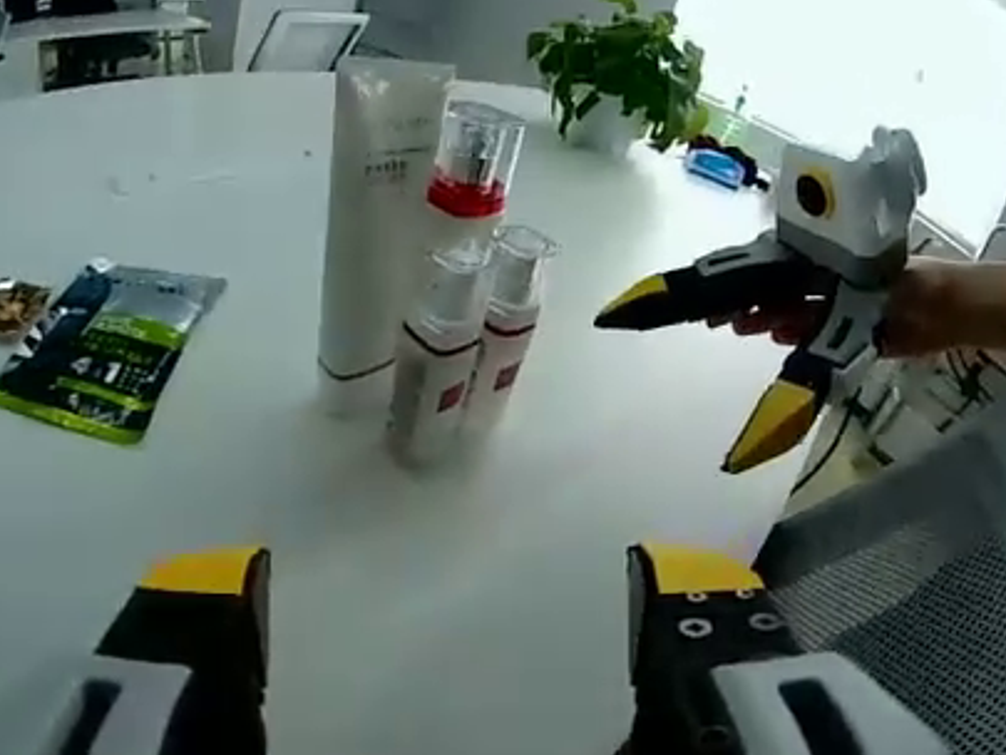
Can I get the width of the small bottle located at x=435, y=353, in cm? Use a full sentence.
To grasp the small bottle located at x=435, y=353, the gripper must open about 3.5 centimetres.

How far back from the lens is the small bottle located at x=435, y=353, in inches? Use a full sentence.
In this image, the depth of the small bottle located at x=435, y=353 is roughly 8.7 inches.

